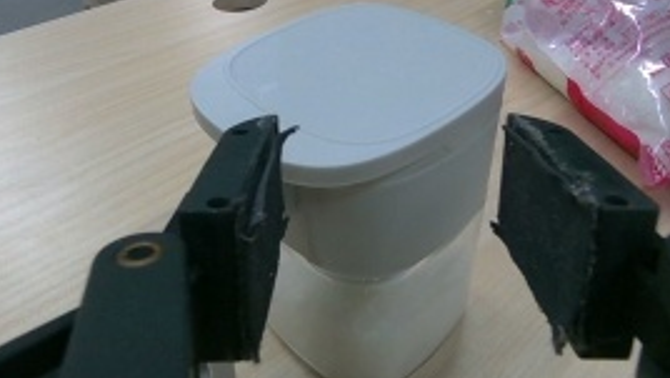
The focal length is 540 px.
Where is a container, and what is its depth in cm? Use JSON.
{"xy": [358, 143], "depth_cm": 13.1}
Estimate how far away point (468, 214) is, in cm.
16.8
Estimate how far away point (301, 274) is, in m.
0.17
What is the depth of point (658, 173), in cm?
26.6
